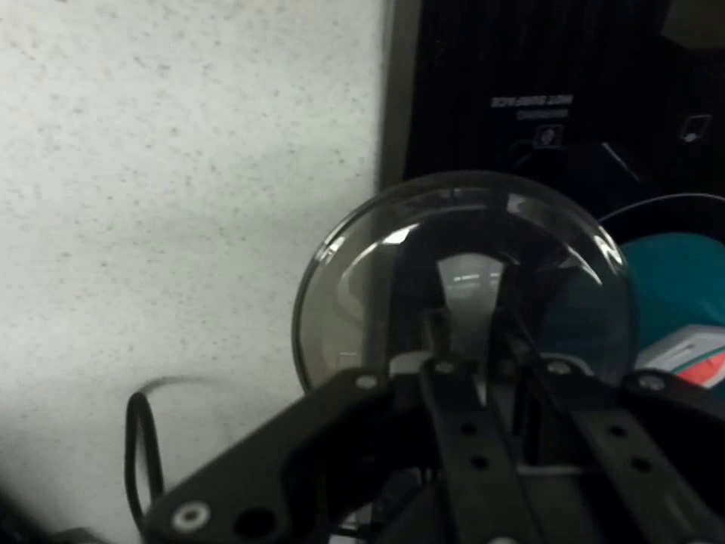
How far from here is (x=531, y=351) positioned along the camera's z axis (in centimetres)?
13.5

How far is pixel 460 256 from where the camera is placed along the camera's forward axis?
0.549ft

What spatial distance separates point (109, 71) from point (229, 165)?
0.175 feet

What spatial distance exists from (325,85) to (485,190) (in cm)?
8.2

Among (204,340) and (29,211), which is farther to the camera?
(204,340)

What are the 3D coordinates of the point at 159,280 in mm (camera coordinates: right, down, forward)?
(-94, 4, 257)

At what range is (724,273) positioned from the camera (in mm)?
246

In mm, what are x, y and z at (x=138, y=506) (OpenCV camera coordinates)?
(-137, 144, 340)

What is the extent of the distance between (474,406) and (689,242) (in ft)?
0.705

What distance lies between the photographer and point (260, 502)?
0.087m

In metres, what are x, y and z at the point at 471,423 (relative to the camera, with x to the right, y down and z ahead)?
(0.019, 0.027, 0.099)

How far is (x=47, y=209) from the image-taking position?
224 millimetres

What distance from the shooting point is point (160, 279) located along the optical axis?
10.09 inches

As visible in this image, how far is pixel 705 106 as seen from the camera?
0.779 ft

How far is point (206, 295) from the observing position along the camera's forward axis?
26.7 cm

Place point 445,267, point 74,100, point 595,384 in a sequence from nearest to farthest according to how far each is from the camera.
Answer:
point 595,384 → point 445,267 → point 74,100

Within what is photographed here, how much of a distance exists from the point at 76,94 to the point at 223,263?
91 millimetres

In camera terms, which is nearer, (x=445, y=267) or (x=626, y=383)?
(x=626, y=383)

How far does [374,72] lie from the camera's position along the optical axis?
0.209 metres

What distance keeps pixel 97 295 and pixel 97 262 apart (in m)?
0.020

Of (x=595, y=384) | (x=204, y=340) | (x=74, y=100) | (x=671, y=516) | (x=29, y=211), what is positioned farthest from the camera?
(x=204, y=340)

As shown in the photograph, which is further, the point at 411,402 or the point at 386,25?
the point at 386,25

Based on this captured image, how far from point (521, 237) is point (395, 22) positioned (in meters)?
0.090
